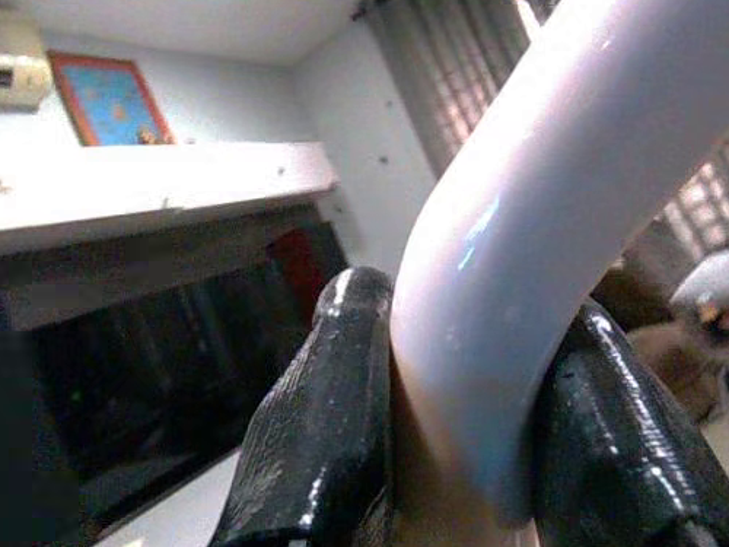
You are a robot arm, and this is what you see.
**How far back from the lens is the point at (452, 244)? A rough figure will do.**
0.07 m.

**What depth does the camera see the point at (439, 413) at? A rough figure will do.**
0.07 m.

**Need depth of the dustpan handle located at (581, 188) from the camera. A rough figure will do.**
0.06 m.

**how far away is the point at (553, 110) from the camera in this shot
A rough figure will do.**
0.06 m.

